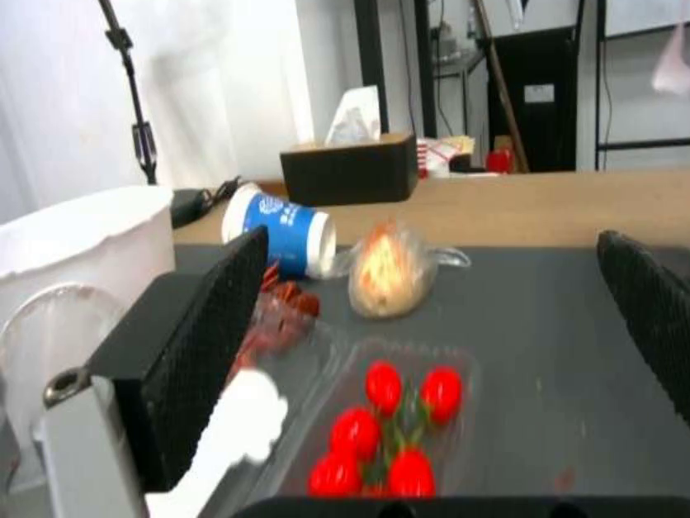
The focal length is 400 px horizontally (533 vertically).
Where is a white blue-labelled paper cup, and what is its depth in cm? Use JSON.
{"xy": [301, 231], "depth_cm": 47.4}
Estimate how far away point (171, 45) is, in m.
0.845
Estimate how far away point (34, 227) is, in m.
0.521
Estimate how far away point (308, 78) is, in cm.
78.6
